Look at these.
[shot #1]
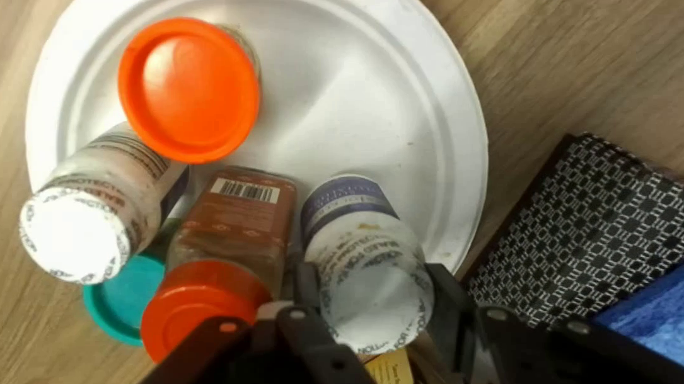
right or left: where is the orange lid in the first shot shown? left
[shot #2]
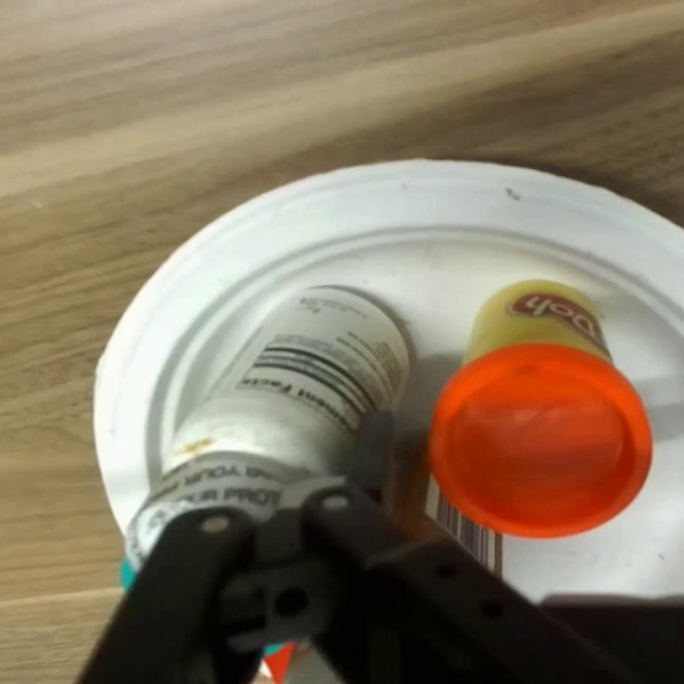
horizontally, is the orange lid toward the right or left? right
